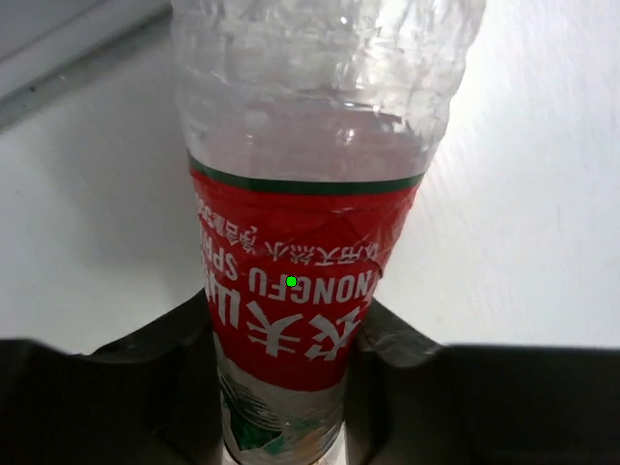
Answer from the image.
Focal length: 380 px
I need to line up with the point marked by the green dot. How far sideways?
Right by 0.003m.
